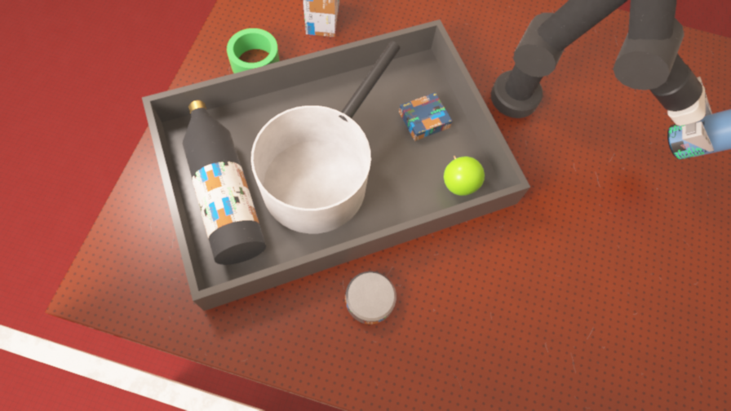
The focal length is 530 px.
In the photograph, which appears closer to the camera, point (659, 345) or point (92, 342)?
point (659, 345)

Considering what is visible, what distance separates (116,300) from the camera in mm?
892

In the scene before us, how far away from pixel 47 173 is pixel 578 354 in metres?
1.828

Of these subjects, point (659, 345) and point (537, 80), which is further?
point (537, 80)

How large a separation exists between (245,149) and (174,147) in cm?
13.5

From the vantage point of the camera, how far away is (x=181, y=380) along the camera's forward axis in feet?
5.341

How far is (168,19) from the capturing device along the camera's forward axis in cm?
218.2

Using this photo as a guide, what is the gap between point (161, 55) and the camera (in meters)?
2.107

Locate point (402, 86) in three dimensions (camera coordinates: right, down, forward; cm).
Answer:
(7.7, -24.6, 109.1)

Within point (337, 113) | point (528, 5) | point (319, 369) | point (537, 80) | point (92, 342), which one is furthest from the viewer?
point (92, 342)

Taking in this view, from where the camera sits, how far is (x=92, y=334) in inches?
65.69

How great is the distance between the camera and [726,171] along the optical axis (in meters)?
1.052

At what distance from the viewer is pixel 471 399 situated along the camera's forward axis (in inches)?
33.74

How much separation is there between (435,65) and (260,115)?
381 mm

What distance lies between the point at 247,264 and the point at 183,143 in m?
0.244

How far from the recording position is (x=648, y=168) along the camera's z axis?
3.433 ft

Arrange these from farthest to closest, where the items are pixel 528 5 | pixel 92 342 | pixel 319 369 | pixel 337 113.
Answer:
pixel 92 342 > pixel 528 5 > pixel 337 113 > pixel 319 369

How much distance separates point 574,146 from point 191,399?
855 millimetres

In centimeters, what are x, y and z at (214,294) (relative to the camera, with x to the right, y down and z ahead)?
(-24.0, 14.1, 83.4)

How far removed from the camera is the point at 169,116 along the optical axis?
1.021 meters

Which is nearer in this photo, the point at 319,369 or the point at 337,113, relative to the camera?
the point at 319,369

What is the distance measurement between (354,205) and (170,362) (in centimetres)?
106.0

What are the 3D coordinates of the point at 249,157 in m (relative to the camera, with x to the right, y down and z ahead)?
(-0.222, -0.091, 1.008)
